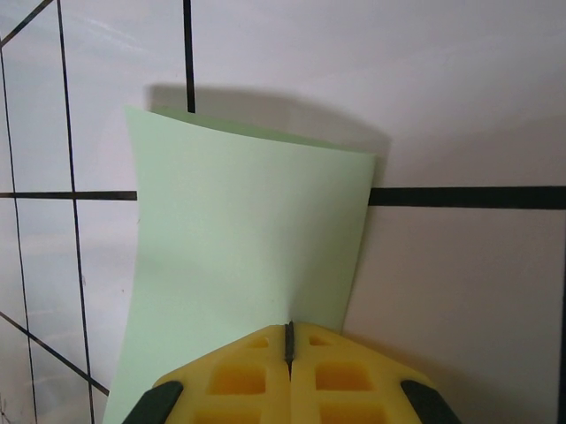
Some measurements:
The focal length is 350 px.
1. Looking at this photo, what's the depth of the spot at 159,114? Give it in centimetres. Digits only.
12.3
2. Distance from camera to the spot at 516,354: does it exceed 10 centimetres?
no
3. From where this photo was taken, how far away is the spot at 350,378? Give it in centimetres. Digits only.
7.2
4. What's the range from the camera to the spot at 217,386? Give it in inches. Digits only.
2.7
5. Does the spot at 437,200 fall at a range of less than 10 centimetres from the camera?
yes
